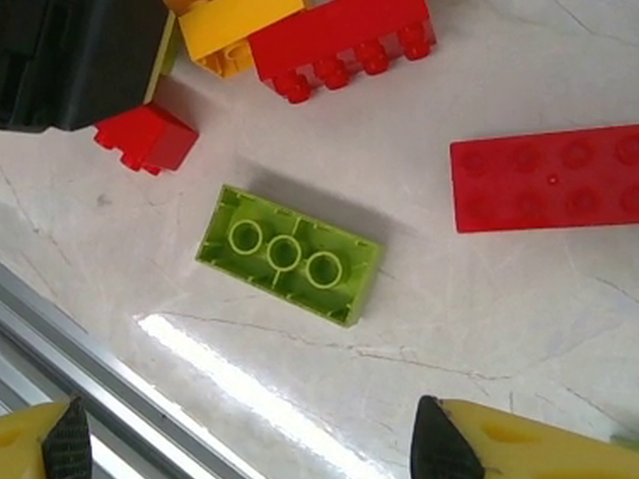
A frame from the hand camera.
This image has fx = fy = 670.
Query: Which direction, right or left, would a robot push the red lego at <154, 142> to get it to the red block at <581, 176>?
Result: Right
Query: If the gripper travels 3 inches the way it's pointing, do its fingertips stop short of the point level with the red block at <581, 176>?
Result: Yes
